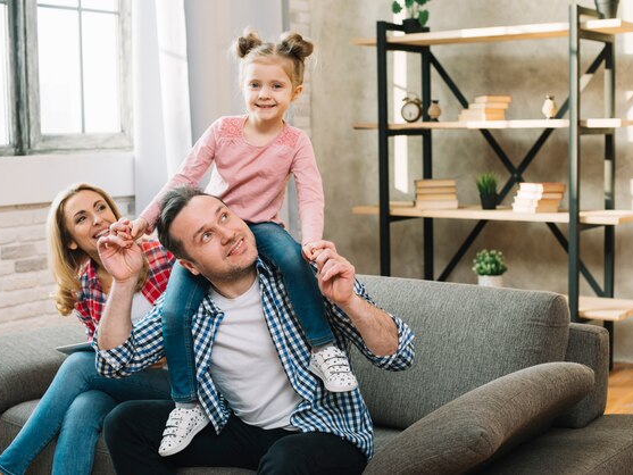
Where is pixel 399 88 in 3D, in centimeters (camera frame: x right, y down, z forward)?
(46, -83, 545)

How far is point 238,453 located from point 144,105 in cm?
257

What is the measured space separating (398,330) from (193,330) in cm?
47

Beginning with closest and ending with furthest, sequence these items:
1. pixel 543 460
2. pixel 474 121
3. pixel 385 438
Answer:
pixel 543 460 → pixel 385 438 → pixel 474 121

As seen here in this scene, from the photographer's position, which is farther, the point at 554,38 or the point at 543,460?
the point at 554,38

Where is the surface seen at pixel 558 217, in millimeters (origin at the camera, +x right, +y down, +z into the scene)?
(1104, -91, 4489)

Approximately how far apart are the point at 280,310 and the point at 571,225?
252 centimetres

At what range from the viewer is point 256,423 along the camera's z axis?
2257mm

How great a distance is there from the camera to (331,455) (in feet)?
6.82

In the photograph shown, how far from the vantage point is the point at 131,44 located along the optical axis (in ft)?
15.2

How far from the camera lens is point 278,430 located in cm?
222

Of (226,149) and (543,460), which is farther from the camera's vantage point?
(226,149)

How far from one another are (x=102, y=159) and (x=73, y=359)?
1.83 meters

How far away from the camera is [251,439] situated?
223 centimetres

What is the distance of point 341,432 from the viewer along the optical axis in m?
2.15

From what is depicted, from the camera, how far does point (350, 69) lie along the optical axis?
18.4ft

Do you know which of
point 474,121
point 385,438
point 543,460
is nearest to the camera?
point 543,460

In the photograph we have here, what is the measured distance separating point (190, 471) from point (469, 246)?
3223 millimetres

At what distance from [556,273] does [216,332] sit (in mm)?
3111

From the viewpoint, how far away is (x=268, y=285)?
2.28 metres

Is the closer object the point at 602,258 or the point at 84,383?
the point at 84,383

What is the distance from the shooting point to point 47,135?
4316 mm

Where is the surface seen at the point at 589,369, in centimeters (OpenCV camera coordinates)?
(61, 30, 220)
